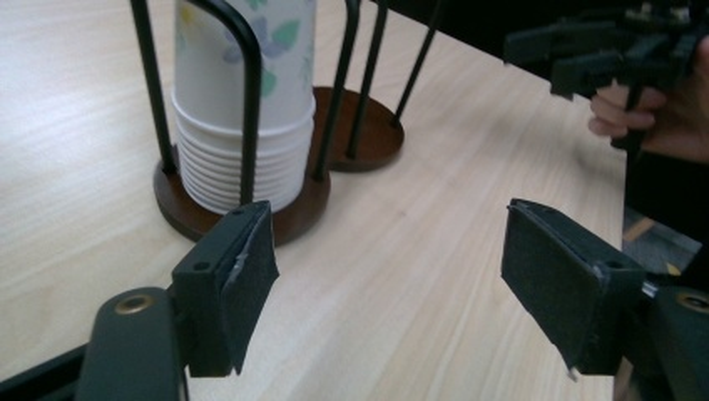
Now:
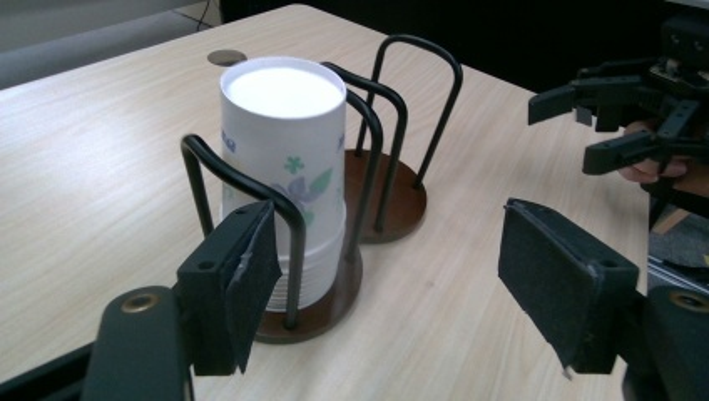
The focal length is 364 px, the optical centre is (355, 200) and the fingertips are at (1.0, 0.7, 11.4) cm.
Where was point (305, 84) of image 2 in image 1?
out of view
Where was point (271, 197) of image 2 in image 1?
[230, 17]
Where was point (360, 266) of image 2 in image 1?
[327, 186]
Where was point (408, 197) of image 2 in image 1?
[385, 134]
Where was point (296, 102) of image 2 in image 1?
out of view
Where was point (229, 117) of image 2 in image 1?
out of view
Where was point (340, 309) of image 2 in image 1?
[301, 222]
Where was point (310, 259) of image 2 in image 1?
[266, 143]
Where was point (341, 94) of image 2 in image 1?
out of view
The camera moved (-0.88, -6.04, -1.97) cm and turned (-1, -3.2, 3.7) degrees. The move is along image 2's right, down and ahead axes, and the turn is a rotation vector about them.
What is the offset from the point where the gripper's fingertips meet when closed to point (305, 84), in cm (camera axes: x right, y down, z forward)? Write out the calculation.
Same point in image 1: out of view, so can't triangulate
Depth: about 16.2 cm
Right of the camera = (x - centre x) * depth / focal length = (305 - 355) * 16.2 / 364 = -2.2 cm
Down from the camera = (y - centre y) * depth / focal length = (84 - 200) * 16.2 / 364 = -5.2 cm
From the fingertips = (right, down, depth) - fingertips = (-2.2, -5.2, 16.2) - (1.0, 0.7, 11.4) = (-3.2, -5.9, 4.8) cm
If I closed now, would that point be between the fingertips? no
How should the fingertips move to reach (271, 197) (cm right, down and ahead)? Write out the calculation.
Same point in image 1: (230, 17)
Lens distortion: small
With the camera's turn undone = (230, 17) rotated by (1, 3.2, -3.7) degrees = (240, 20)
Disparity in y = 20 - 197 = -177 px
Pixels from centre = 20 - 200 = -180 px
Depth = (focal length * move down - pixels from centre * move ahead) / disparity = (364 * (-6.04) - (-180) * (-1.97)) / (-177) = (-2198.56 - 354.6) / (-177) = -2553.16 / (-177) = 14.4 cm
Right of the camera = (x - centre x) * depth / focal length = (271 - 355) * 14.4 / 364 = -3.3 cm
Down from the camera = (y - centre y) * depth / focal length = (197 - 200) * 14.4 / 364 = -0.1 cm
From the fingertips = (right, down, depth) - fingertips = (-3.3, -0.1, 14.4) - (1.0, 0.7, 11.4) = (-4.3, -0.8, 3.0) cm
If I closed now, would that point be between the fingertips? no
